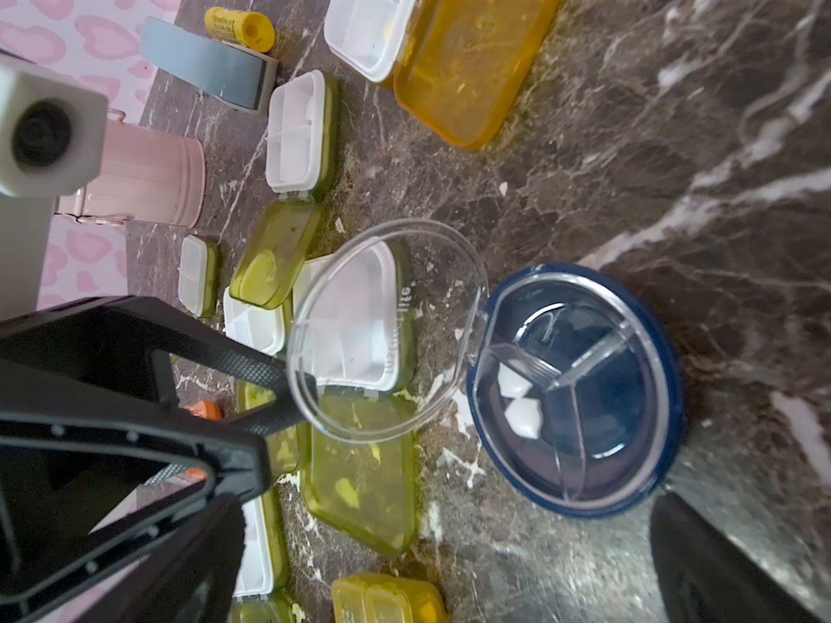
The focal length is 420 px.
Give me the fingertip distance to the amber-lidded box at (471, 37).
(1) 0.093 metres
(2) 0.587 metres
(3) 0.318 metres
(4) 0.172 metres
4
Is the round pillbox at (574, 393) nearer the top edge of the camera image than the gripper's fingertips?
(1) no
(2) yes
2
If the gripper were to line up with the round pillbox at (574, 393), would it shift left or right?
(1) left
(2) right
2
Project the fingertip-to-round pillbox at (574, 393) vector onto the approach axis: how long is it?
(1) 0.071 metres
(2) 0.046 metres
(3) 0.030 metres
2
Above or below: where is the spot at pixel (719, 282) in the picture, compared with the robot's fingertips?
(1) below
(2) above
2
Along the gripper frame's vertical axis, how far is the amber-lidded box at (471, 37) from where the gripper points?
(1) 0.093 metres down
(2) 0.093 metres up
2
